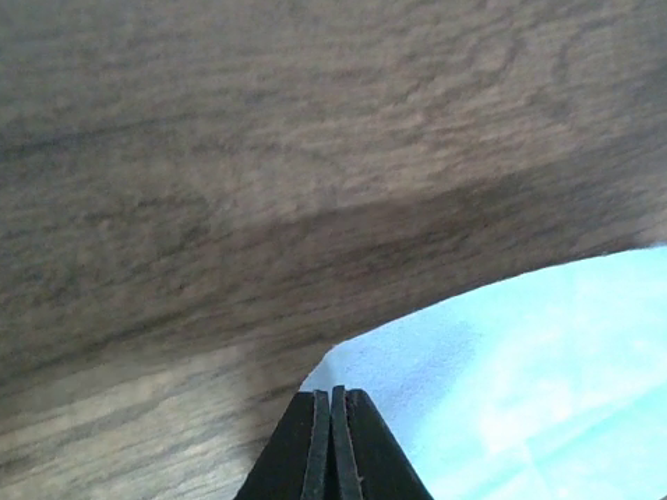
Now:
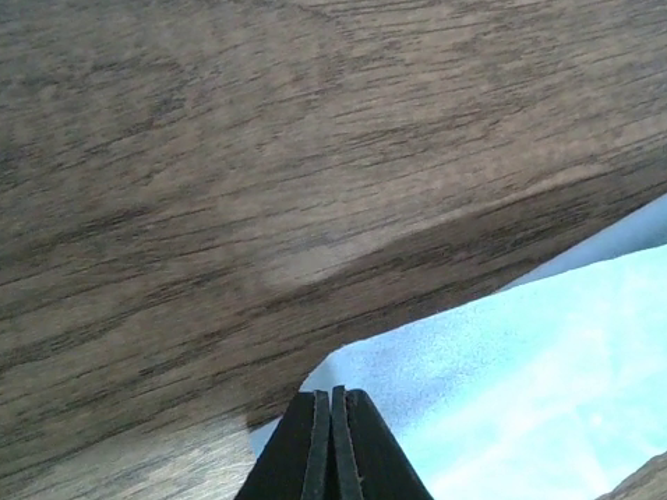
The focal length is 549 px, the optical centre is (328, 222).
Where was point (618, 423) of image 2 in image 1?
[581, 496]
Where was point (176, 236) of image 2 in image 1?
[200, 336]
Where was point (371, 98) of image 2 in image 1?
[358, 221]
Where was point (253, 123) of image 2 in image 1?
[262, 245]
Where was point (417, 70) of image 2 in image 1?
[396, 197]
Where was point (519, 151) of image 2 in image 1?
[484, 260]
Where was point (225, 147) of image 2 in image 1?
[240, 264]
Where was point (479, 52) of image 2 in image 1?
[448, 180]
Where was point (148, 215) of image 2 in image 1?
[178, 320]
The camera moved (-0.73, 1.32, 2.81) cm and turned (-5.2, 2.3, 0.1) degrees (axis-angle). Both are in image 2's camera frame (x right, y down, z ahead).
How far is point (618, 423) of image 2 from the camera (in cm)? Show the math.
Same point in image 1: (581, 496)
Lens distortion: small
Corrected for the turn = (581, 496) rotated by (5.2, -2.3, -0.1) degrees = (546, 432)
Shift in x = 546 - 618 = -72 px
Pixels from centre = 546 - 328 = 218 px
Depth = (focal length * move right - pixels from centre * move ahead) / shift = (549 * (-0.73) - 218 * 2.81) / (-72) = (-400.77 - 612.58) / (-72) = -1013.35 / (-72) = 14.1 cm
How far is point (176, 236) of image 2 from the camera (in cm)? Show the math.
Same point in image 1: (200, 336)
Lens distortion: small
Corrected for the turn = (200, 336) rotated by (5.2, -2.3, -0.1) degrees = (179, 286)
Shift in y = 286 - 236 = 50 px
Pixels from centre = 286 - 222 = 64 px
Depth = (focal length * move down - pixels from centre * move ahead) / shift = (549 * 1.32 - 64 * 2.81) / 50 = (724.68 - 179.84) / 50 = 544.84 / 50 = 10.9 cm
